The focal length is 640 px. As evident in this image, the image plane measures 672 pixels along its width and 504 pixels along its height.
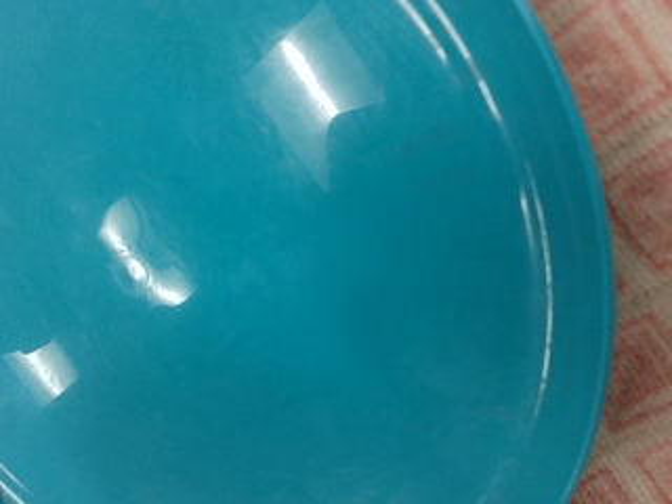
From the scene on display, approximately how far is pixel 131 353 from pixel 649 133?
10.5cm

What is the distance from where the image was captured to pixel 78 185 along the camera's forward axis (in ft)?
0.415

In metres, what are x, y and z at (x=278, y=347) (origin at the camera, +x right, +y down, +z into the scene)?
(-0.013, 0.018, 0.121)

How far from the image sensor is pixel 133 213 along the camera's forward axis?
12.4cm

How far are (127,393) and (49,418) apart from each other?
2.5cm

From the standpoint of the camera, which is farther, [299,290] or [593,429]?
[299,290]

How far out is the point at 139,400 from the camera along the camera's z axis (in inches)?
5.41

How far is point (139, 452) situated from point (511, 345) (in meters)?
0.086

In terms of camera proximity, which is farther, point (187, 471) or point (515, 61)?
point (187, 471)

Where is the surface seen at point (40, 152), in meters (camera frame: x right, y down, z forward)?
(-0.060, -0.019, 0.127)

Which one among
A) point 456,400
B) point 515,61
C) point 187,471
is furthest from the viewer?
point 187,471

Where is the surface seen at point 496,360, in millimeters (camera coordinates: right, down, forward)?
(25, 18, 106)

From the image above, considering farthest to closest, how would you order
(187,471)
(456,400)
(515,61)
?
(187,471), (456,400), (515,61)

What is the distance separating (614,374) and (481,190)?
40 millimetres

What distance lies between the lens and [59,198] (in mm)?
129

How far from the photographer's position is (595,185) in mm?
87

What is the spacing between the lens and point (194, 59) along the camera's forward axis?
111mm

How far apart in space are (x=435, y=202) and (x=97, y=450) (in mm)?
98

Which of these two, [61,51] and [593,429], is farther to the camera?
[61,51]

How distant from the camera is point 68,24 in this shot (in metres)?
0.117

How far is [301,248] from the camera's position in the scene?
11.4 centimetres

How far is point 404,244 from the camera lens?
107mm

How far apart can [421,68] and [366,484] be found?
0.251 feet
